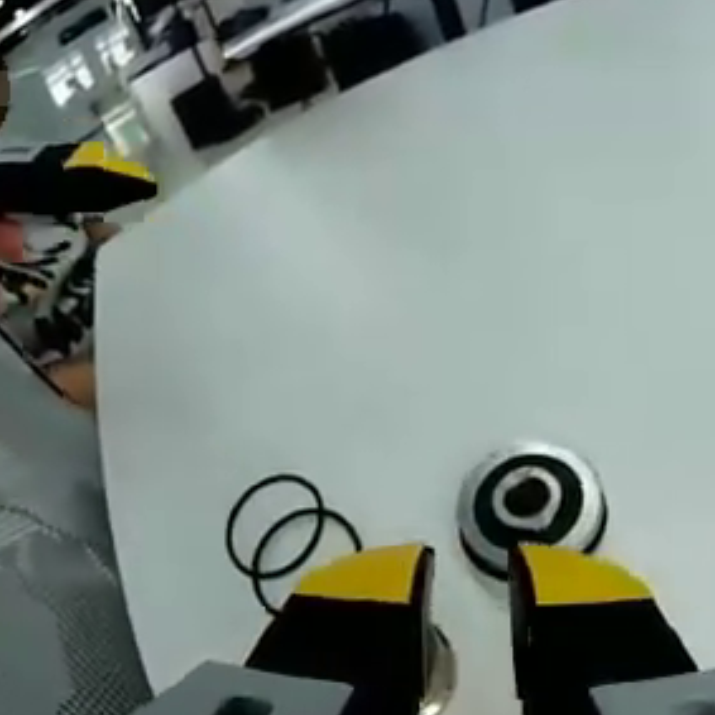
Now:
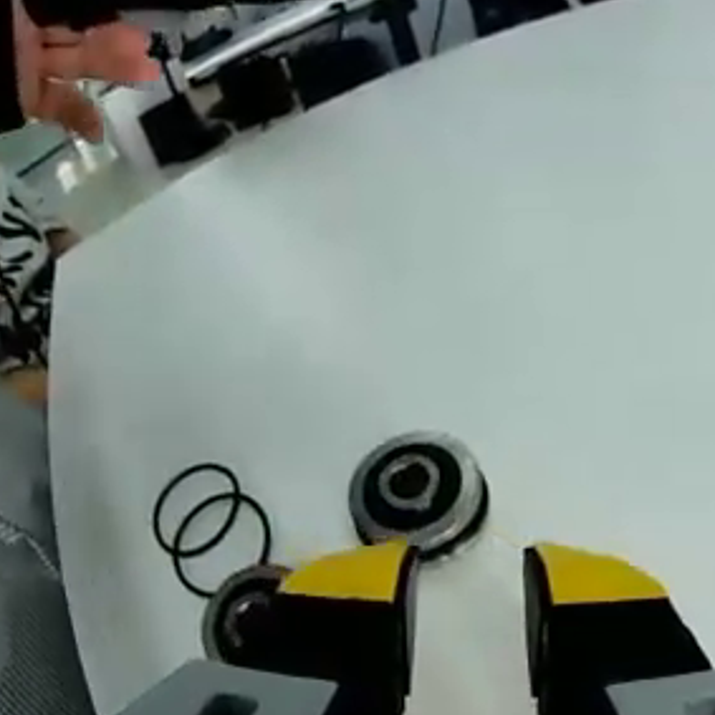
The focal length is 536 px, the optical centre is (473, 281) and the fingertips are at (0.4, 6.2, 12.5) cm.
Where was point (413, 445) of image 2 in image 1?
[525, 457]
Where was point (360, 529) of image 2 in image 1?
[467, 546]
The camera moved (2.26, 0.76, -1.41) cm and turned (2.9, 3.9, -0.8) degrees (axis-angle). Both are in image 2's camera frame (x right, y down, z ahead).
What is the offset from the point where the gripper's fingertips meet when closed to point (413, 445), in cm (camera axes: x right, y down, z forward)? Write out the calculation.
In image 1: (525, 457)
Lens distortion: small
With the camera's turn undone = (525, 457) rotated by (-2.9, -3.9, 0.8) degrees = (486, 487)
Shift in x = 486 - 413 = 73 px
Pixels from centre = 486 - 473 = 13 px
Depth = (focal length * move right - pixels from centre * move ahead) / shift = (536 * 2.26 - 13 * (-1.41)) / 73 = (1211.36 - (-18.33)) / 73 = 1229.69 / 73 = 16.8 cm
Right of the camera ~ -2.0 cm
Down from the camera ~ 5.3 cm
From the fingertips = (right, down, depth) - fingertips = (-2.0, 5.3, 16.8) - (0.4, 6.2, 12.5) = (-2.4, -0.9, 4.3) cm
Between the fingers? no
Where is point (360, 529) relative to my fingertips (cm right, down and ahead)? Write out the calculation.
In image 1: (467, 546)
Lens distortion: too large to triangulate
Estimated depth ~ 14.7 cm
Right of the camera ~ -3.4 cm
Down from the camera ~ 7.5 cm
From the fingertips = (right, down, depth) - fingertips = (-3.4, 7.5, 14.7) - (0.4, 6.2, 12.5) = (-3.8, 1.3, 2.2) cm
Between the fingers? no
